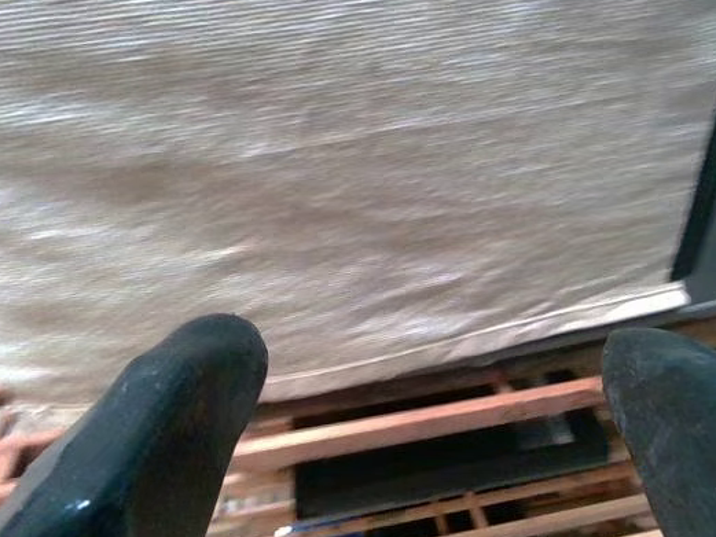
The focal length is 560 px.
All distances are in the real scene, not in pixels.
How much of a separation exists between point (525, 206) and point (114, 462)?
19.8 centimetres

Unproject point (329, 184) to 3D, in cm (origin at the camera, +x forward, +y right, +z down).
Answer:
(20.8, -1.0, -3.1)

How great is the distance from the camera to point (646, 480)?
8.4cm

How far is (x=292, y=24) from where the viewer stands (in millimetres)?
176

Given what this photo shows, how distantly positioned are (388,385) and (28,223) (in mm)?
176

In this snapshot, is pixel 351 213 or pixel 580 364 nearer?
pixel 351 213

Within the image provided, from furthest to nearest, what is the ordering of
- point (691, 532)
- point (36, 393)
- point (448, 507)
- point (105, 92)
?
point (448, 507) > point (36, 393) > point (105, 92) > point (691, 532)

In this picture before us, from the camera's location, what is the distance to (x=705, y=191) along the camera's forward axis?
0.787 ft

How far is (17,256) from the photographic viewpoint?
21.2cm

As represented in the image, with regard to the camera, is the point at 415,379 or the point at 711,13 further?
the point at 415,379

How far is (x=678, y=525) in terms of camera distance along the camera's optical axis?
7.5 cm

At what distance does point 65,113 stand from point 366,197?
0.10 metres

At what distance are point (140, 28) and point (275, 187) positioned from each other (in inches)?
2.54

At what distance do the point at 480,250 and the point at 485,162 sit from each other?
41 mm

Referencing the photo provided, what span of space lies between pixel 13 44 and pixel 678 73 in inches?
8.79

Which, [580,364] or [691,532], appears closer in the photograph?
[691,532]

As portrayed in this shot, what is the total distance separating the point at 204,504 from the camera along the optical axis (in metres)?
0.08

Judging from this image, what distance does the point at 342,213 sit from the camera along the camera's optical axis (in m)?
0.22

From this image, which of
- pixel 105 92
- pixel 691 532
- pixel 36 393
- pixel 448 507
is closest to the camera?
pixel 691 532

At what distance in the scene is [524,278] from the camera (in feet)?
0.82

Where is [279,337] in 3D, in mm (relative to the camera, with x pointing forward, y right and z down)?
(244, -34, 30)

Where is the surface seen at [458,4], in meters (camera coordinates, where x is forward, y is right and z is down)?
(0.179, 0.032, -0.084)

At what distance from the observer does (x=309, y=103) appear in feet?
0.62
